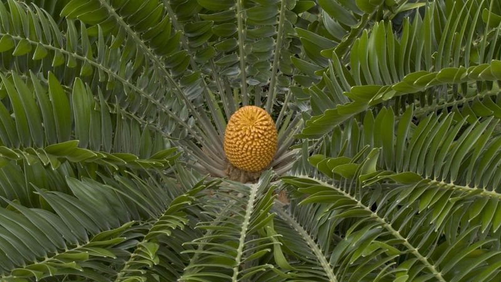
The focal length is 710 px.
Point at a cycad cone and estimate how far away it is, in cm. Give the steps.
Location: (250, 139)
Opposite edges: (249, 171), (251, 106)
Size in the image = √((251 - 249)² + (171 - 106)²) = 65 px
True size ≈ 31.0 cm
Depth = focal length · true size / size in the image = 710 · 31.0 / 65 = 338.6 cm
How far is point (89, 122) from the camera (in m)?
2.730
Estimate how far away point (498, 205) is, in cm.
246.8
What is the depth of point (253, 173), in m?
3.628
